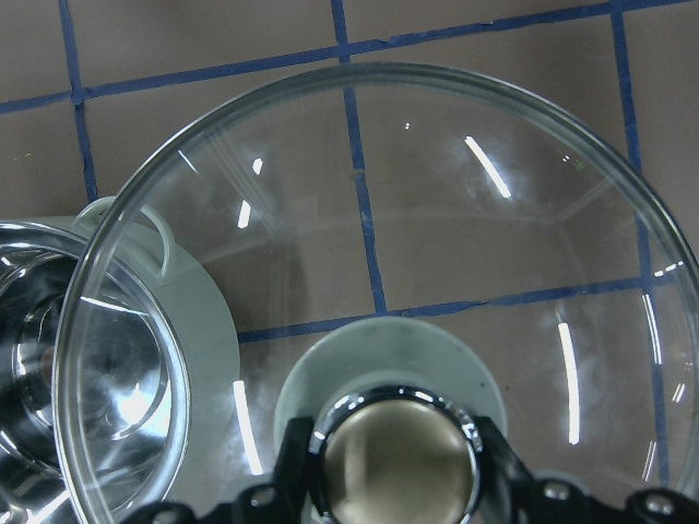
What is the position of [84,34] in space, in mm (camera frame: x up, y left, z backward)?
(204, 239, -452)

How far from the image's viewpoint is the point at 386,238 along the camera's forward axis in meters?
0.450

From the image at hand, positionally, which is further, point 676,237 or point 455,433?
point 676,237

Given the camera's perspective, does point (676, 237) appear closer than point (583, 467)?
Yes

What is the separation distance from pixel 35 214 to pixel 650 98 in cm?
55.4

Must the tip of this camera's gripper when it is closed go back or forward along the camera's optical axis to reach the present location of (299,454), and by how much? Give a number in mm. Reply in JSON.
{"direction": "back", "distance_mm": 28}

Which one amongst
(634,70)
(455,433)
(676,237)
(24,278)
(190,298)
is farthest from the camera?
(634,70)

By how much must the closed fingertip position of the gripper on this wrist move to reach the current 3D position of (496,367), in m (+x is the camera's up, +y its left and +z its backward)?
(-0.036, -0.117, -0.291)

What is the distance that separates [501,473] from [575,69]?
41.2 centimetres

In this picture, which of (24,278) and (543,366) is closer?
(24,278)

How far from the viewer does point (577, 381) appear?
1.473ft

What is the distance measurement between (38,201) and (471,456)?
472mm

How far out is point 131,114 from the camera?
0.454 metres

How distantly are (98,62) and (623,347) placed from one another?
52.9 centimetres

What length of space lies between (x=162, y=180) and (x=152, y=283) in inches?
6.35

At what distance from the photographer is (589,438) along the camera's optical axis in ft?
1.479

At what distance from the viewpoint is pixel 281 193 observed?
1.459 feet

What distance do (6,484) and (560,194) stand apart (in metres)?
0.503

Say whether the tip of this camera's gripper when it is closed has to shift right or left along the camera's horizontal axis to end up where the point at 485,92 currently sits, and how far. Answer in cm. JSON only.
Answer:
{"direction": "right", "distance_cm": 3.6}

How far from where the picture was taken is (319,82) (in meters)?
0.182

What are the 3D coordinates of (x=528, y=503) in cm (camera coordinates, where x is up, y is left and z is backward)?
(-5.1, -3.7, -10.7)

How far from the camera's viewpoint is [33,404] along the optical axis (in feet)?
1.409

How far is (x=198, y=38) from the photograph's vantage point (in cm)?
44.8

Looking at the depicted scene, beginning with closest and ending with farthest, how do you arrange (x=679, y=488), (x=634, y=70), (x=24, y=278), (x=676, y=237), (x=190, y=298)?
(x=676, y=237) < (x=679, y=488) < (x=190, y=298) < (x=24, y=278) < (x=634, y=70)

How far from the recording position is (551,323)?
0.448 meters

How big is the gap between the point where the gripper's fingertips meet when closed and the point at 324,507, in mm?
38

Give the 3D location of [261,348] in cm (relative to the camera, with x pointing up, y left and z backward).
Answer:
(-7.8, 8.1, -45.9)
